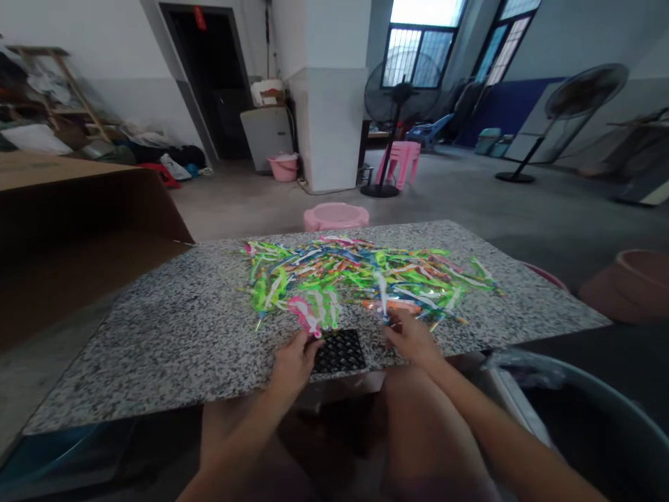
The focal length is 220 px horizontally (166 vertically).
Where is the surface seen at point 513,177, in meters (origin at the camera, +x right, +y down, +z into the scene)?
(2.441, -1.331, 3.124)

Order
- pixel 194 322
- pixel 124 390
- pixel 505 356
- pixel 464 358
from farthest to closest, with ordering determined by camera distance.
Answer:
pixel 464 358 > pixel 505 356 > pixel 194 322 > pixel 124 390

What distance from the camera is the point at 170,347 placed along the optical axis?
0.435 m

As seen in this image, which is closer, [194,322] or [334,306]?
[334,306]

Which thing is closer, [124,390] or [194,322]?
[124,390]

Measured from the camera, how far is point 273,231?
170.6 centimetres

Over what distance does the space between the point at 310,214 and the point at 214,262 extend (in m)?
0.576

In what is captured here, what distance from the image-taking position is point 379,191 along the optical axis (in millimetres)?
2473

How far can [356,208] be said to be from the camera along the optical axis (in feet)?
3.736

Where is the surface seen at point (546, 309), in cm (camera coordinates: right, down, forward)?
(51.8, 19.0, 55.2)

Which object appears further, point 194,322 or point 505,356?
point 505,356

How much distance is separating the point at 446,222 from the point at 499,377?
2.273ft

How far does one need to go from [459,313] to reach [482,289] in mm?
134

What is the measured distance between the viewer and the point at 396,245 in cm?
77.6

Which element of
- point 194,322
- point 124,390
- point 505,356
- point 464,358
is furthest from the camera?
point 464,358

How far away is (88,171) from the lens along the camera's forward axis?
0.494 meters

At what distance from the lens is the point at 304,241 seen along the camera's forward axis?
77.0cm

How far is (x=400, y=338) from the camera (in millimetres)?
368

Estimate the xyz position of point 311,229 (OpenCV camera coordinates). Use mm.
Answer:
(-112, -141, 1071)

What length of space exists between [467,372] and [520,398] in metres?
0.145

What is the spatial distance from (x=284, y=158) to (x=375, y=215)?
58.12 inches

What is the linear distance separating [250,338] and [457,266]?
0.610 m

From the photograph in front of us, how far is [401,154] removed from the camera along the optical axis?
2.344 meters
